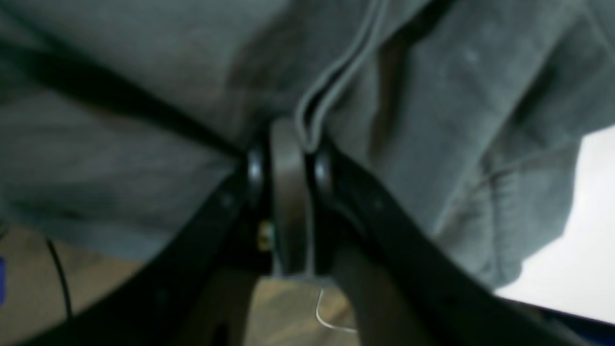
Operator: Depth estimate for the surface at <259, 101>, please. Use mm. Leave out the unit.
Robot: 110
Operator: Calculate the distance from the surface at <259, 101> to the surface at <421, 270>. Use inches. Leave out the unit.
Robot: 2.7
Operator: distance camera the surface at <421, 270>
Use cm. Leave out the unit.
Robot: 6.4
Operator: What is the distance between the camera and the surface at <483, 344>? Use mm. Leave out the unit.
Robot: 50
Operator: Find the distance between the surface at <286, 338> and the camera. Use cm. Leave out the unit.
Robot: 105.4
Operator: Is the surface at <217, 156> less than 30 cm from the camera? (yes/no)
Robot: Yes
